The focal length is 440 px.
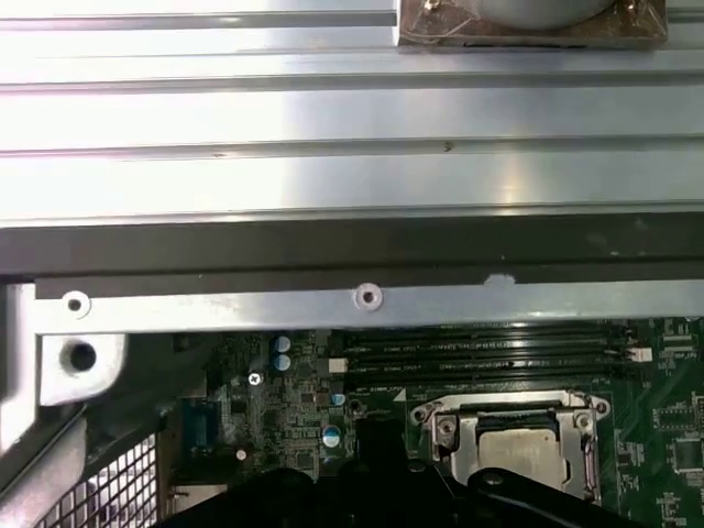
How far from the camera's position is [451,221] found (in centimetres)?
7.6

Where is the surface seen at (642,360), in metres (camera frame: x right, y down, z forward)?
(0.141, 0.044, 0.207)

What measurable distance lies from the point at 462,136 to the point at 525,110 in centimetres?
4.1

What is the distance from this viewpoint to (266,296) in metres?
0.076

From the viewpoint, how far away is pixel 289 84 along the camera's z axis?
0.256 m

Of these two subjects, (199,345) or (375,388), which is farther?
(375,388)

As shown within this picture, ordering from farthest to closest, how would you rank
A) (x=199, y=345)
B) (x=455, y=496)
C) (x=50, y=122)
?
(x=50, y=122) → (x=199, y=345) → (x=455, y=496)

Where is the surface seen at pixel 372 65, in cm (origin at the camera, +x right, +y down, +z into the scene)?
(1.4, -12.1, 25.8)

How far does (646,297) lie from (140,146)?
10.07 inches

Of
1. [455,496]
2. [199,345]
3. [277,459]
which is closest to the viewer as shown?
[455,496]

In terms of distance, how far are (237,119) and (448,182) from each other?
0.423 ft

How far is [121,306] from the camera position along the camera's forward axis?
7.6cm

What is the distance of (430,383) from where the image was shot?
0.219 metres

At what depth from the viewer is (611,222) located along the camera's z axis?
3.00 inches

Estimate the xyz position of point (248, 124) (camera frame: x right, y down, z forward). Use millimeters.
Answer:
(-59, -84, 254)

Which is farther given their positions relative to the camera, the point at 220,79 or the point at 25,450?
the point at 220,79

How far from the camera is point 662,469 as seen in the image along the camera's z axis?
22.1 centimetres

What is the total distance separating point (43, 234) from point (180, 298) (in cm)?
2.7

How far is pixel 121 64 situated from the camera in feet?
0.822

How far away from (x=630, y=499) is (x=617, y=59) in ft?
0.816

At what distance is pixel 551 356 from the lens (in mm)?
221

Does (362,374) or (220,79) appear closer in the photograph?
(362,374)

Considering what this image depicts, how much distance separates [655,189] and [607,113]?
2.10 inches
